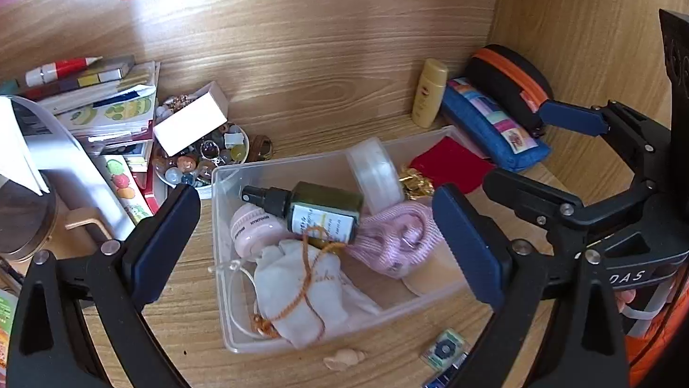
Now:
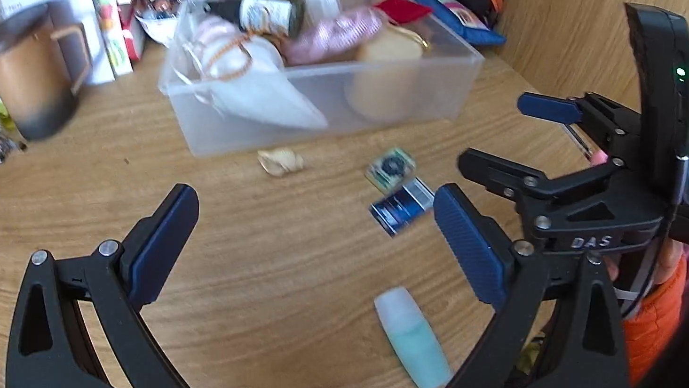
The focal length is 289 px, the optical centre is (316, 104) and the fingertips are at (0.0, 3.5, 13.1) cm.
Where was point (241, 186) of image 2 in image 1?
[306, 379]
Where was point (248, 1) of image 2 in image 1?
[300, 210]
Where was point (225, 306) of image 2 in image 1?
out of view
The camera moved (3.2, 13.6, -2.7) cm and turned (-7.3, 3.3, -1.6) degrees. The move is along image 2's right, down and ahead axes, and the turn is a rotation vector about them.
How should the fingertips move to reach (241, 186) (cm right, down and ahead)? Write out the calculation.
Same point in image 1: (306, 379)
Lens distortion: too large to triangulate
Depth by eye: about 20.0 cm
Right of the camera: about -5.5 cm
Down from the camera: about 6.0 cm
Offset = (right, down, depth) - fingertips = (-5.5, 6.0, 20.0) - (0.0, 3.5, 13.1) = (-5.5, 2.5, 6.9) cm
Is that point where the fingertips would close? no
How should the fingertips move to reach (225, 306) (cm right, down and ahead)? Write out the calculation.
Same point in image 1: out of view, so can't triangulate
Depth by eye: about 13.2 cm
Right of the camera: about -5.4 cm
Down from the camera: about 11.8 cm
Offset = (right, down, depth) - fingertips = (-5.4, 11.8, 13.2) - (0.0, 3.5, 13.1) = (-5.4, 8.3, 0.1) cm
Is that point where the fingertips would close? no
